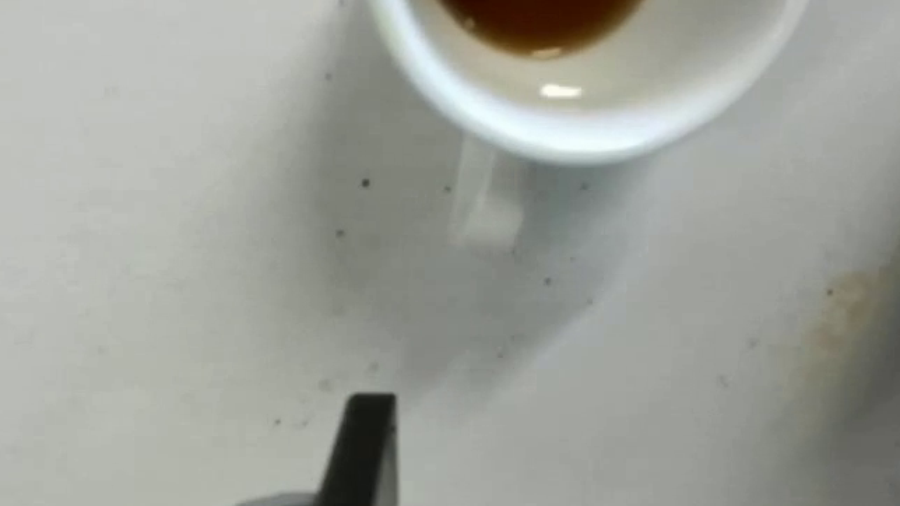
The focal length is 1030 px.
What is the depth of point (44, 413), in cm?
20.0
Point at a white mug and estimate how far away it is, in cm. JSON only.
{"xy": [597, 106], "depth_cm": 15.7}
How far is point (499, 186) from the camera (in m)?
0.197
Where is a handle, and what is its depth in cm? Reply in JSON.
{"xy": [473, 214], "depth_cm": 19.8}
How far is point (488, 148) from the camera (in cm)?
19.4
